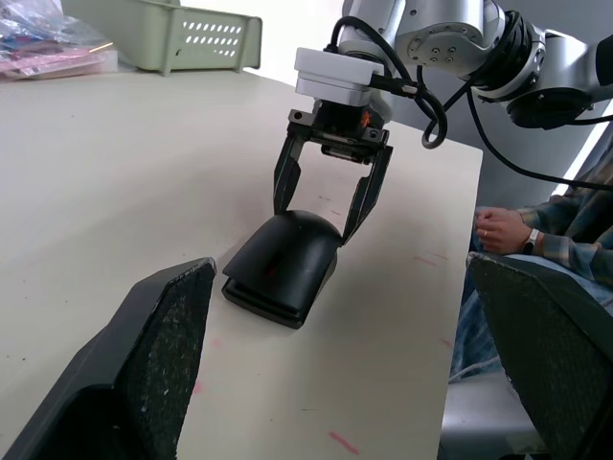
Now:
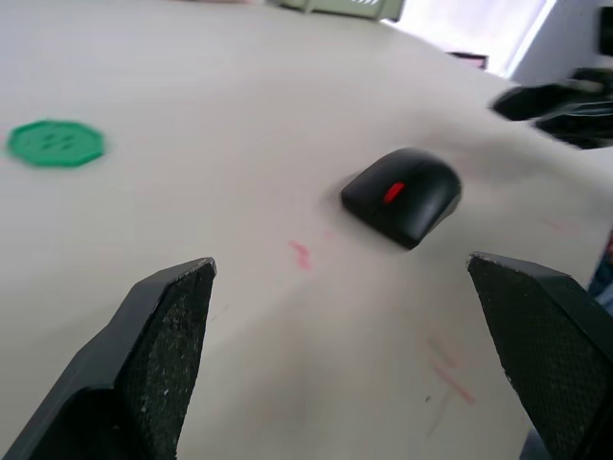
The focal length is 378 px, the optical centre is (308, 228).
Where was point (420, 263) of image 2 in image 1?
[308, 341]
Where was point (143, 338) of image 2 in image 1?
on the gripper
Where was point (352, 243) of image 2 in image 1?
[241, 340]
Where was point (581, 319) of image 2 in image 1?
on the gripper
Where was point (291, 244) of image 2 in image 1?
hidden
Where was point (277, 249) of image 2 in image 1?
hidden
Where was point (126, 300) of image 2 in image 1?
on the gripper
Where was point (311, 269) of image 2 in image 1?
[202, 386]
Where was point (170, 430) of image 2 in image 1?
on the gripper
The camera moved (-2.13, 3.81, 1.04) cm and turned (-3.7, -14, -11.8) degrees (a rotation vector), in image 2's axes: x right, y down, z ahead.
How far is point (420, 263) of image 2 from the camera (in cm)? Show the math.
Same point in image 1: (308, 341)
Lens distortion: small
Without the rotation = (308, 341) rotated by (3.7, 14, 11.8) degrees = (380, 324)
Parallax in y = 324 − 263 = 61 px
Pixels from centre = 324 − 228 = 96 px
Depth = (focal length × move down − pixels from centre × move ahead) / parallax = (378 × 3.81 − 96 × 1.04) / 61 = (1440.18 − 99.84) / 61 = 1340.34 / 61 = 22.0 cm
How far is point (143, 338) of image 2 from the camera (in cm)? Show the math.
Same point in image 1: it moves with the camera, so can't triangulate
Depth ≈ 6.1 cm
